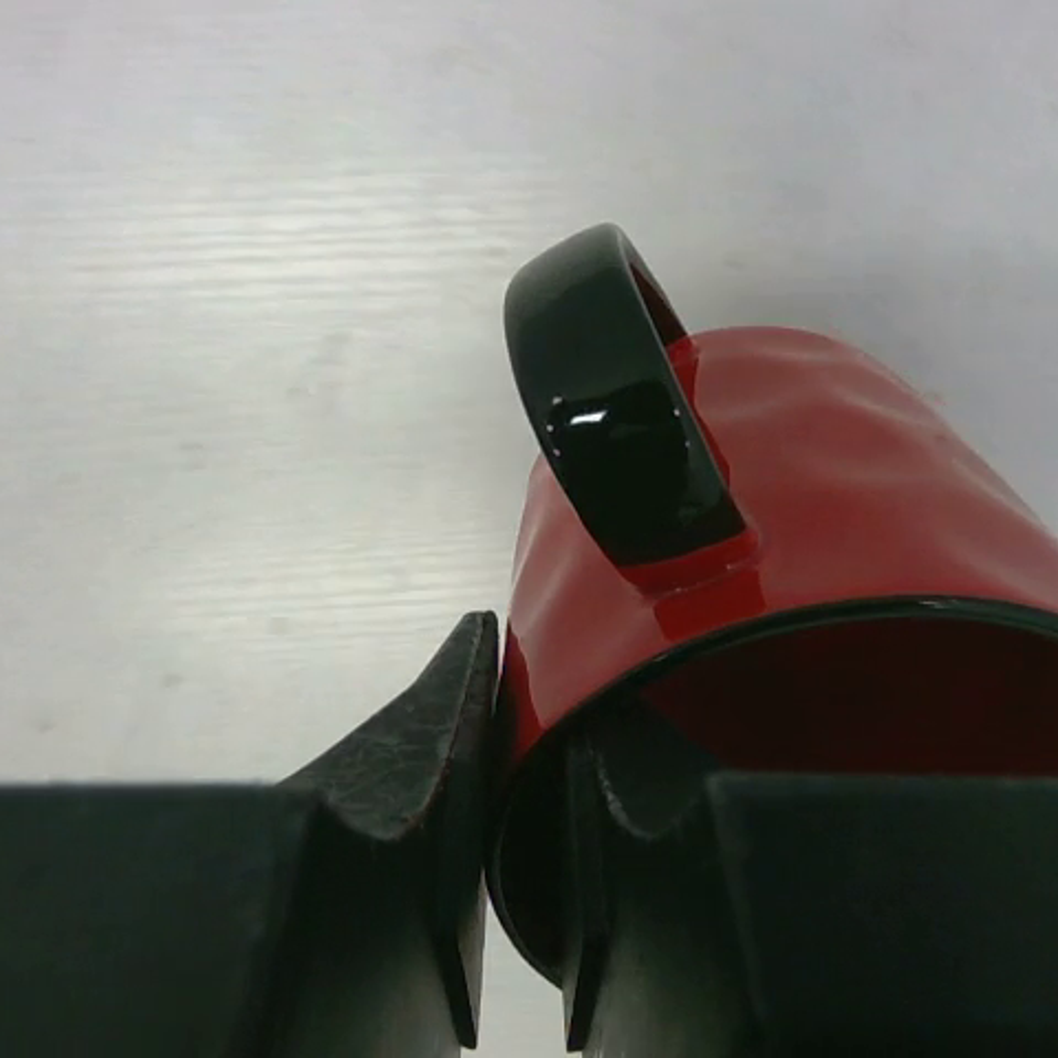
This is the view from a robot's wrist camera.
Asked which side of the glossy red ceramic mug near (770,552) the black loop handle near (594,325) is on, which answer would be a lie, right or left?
Right.
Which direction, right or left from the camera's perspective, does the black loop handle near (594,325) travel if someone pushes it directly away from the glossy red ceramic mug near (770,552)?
Left.
